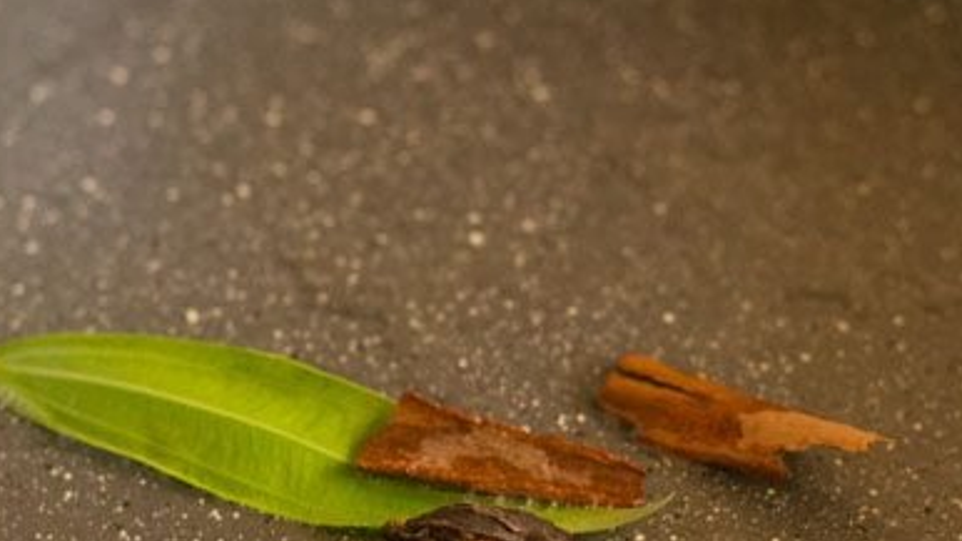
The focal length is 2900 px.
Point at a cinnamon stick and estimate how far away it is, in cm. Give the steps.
Location: (497, 457)
Endpoints: (375, 435), (644, 487)
Span in the image = sqrt((644 - 375)^2 + (487 - 435)^2) = 274 px
Physical span: about 3.2 cm
Distance = focal length * physical span / span in the image = 2900 * 3.2 / 274 = 33.9 cm
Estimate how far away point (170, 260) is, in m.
0.375
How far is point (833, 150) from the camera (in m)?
0.393
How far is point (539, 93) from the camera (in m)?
0.402
